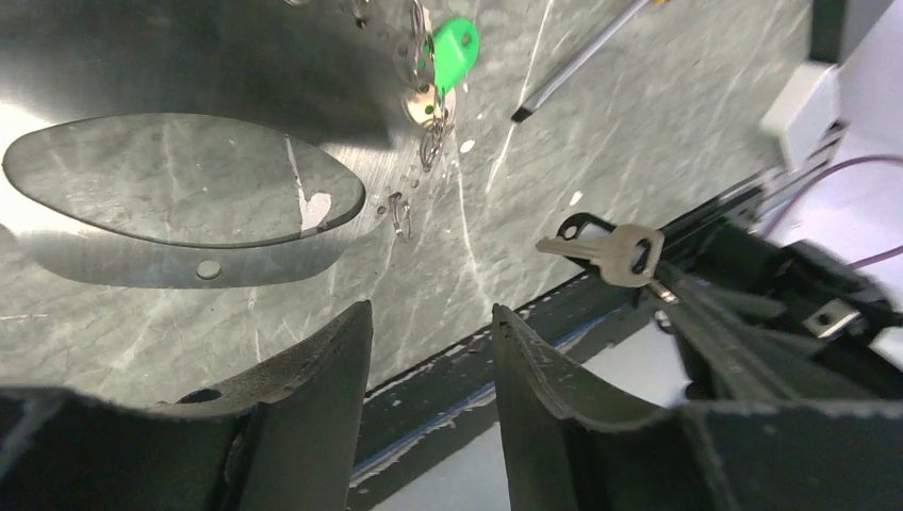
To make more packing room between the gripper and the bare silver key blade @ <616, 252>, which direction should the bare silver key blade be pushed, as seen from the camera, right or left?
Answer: Right
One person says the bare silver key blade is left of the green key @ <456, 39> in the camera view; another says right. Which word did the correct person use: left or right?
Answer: Right
